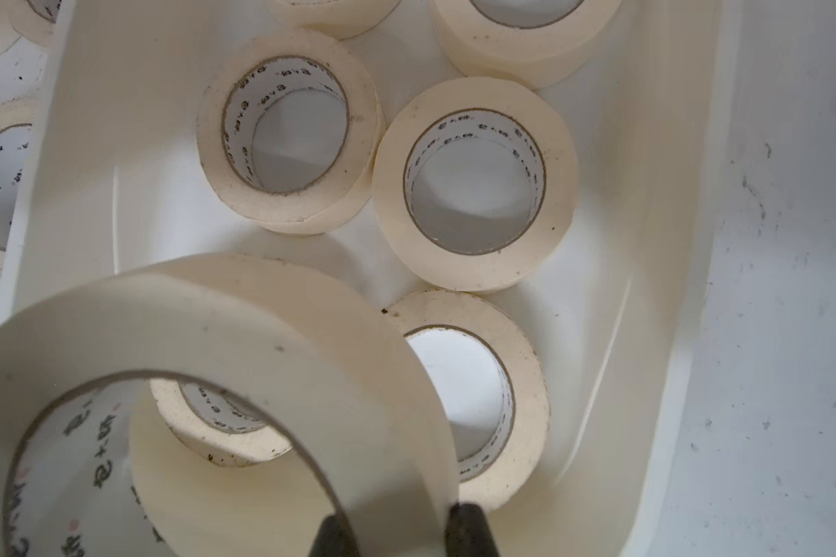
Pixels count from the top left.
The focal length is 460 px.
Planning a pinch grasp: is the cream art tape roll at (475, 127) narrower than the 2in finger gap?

No.

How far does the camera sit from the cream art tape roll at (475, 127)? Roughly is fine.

About 29cm from the camera.

